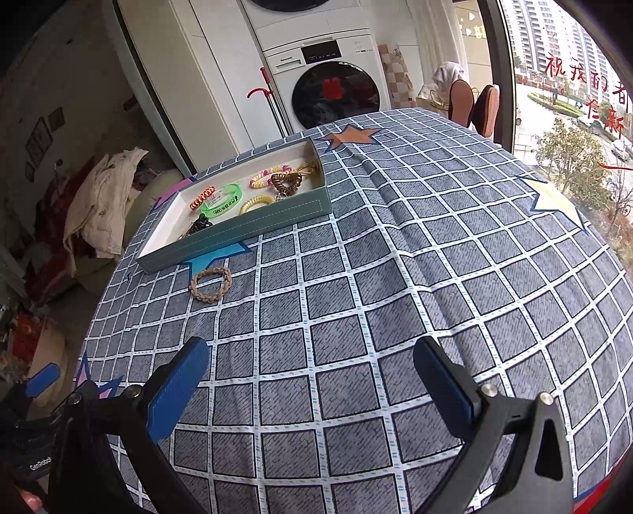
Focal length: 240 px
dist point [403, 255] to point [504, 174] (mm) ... 225
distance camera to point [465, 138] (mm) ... 320
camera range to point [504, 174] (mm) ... 233
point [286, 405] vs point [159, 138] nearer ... point [286, 405]
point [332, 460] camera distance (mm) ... 113
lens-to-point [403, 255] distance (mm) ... 193
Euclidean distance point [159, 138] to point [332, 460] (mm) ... 1436
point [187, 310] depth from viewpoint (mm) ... 237
